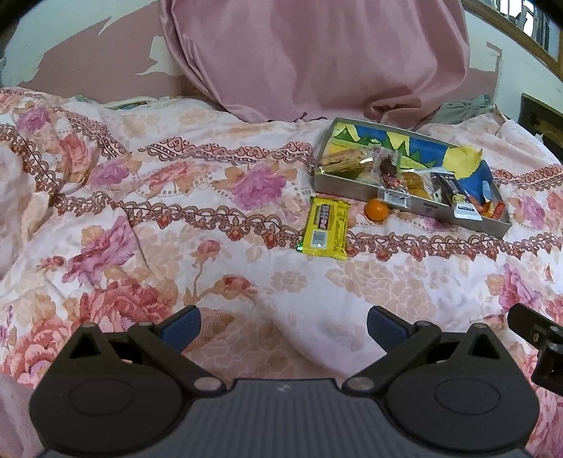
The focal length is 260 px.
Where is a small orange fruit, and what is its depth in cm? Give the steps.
Pixel: (376, 210)
Opposite edges: (371, 220), (381, 201)
Size in pixels = √((381 - 371)² + (220 - 201)²) = 21 px
Actual size ≈ 3.0 cm
Depth = focal length × actual size / size in pixels = 260 × 3.0 / 21 = 37.1 cm
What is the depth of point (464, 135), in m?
0.501
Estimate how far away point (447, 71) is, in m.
0.483
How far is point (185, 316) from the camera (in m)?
0.115
